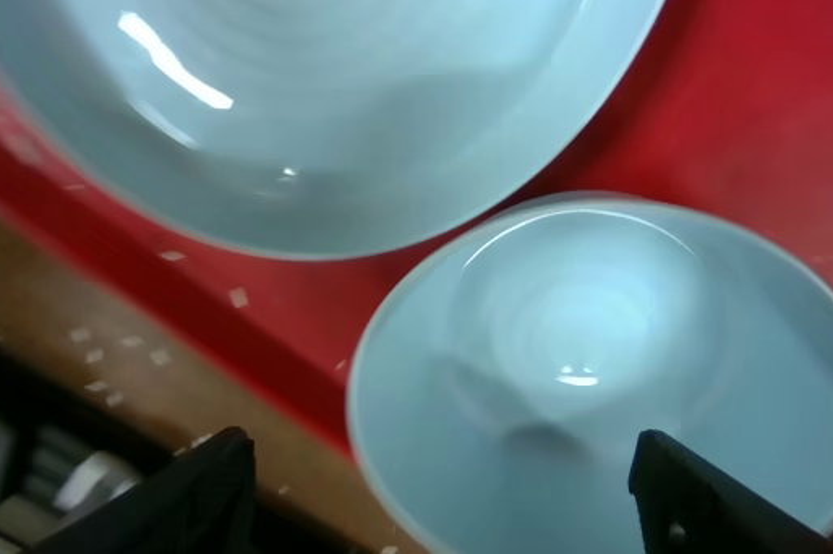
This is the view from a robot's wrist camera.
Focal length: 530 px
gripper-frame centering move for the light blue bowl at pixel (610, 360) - right: 5.5cm, down: 3.1cm
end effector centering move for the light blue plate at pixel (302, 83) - left: 4.1cm, up: 5.5cm
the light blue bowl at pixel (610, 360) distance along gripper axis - 7.2cm
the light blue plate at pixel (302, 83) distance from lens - 15.2cm
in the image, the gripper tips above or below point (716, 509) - above
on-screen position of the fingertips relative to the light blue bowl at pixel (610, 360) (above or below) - below
